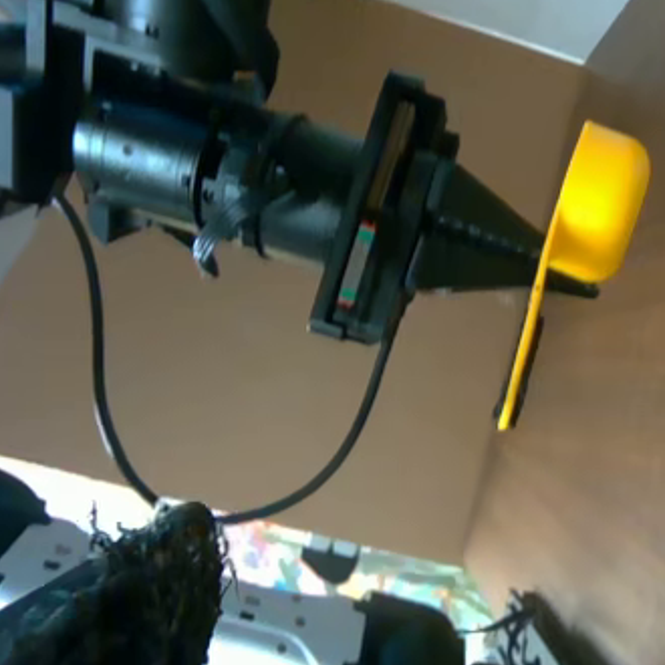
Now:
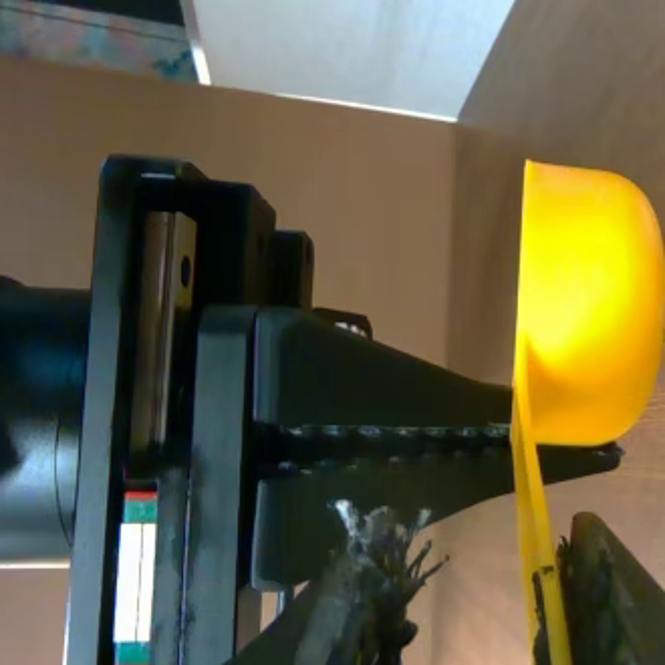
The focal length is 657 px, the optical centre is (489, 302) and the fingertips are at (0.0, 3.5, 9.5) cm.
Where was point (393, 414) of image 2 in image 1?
[488, 226]
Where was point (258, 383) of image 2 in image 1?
[432, 192]
